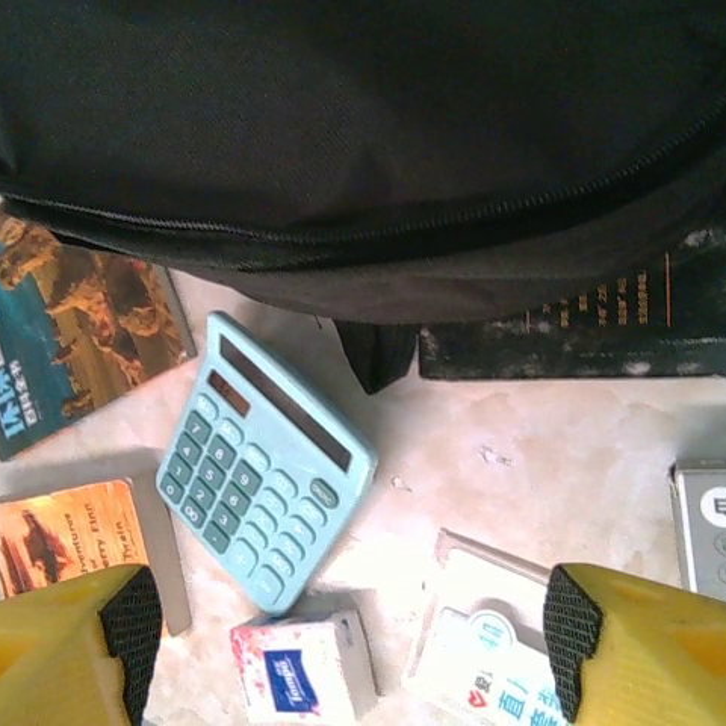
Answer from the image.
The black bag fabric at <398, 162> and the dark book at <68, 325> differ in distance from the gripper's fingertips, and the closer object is the black bag fabric.
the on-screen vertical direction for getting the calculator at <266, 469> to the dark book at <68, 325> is up
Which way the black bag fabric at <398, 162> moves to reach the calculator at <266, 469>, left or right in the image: left.
